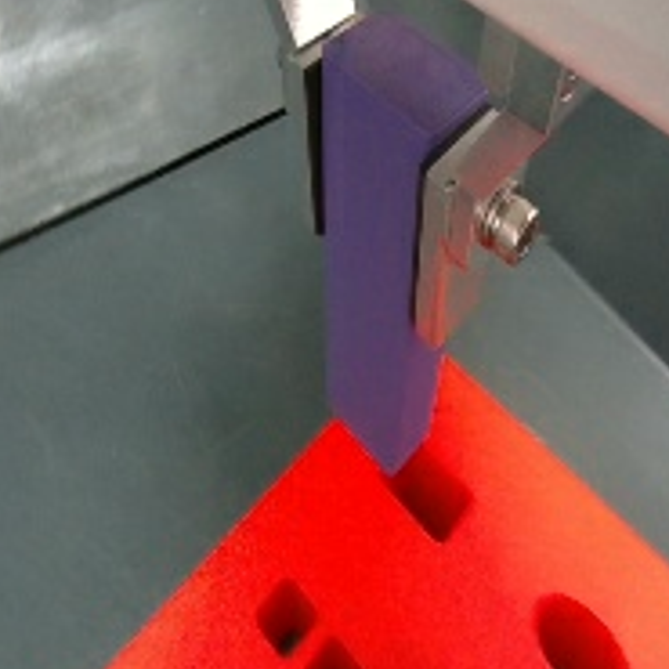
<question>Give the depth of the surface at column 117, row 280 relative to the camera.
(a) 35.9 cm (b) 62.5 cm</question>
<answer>a</answer>
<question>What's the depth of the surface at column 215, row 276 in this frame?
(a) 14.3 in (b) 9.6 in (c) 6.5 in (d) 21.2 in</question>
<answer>a</answer>
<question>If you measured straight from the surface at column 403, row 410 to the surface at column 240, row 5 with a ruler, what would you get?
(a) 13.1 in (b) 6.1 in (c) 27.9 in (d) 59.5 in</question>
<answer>a</answer>
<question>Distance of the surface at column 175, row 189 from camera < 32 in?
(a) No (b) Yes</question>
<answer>b</answer>
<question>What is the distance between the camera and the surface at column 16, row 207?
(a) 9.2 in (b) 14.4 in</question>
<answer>b</answer>
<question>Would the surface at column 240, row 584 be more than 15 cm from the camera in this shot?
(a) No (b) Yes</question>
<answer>b</answer>
